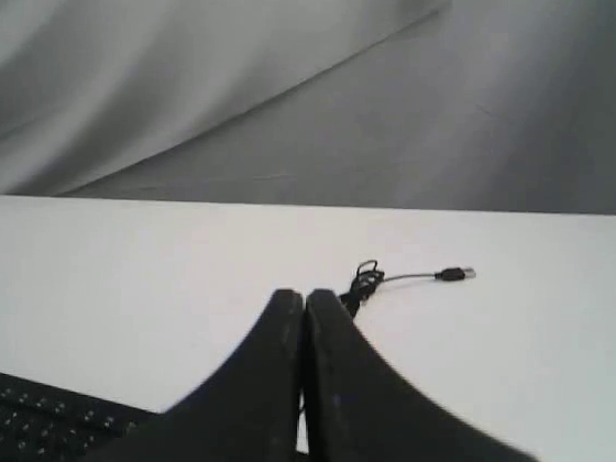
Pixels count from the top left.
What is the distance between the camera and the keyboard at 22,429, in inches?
Looks like 15.9 inches.
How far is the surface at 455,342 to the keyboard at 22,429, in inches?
About 13.7 inches.
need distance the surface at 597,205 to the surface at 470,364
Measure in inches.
It's about 28.5 inches.
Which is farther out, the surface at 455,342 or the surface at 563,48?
I think the surface at 563,48.
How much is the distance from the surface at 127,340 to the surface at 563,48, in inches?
Just about 32.5 inches.
